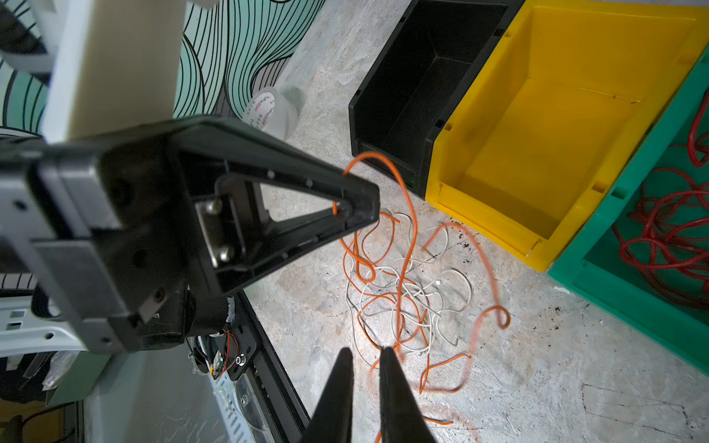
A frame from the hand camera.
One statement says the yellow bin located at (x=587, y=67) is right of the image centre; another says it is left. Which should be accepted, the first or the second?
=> The first
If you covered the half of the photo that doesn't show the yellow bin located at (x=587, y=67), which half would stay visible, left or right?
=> Right
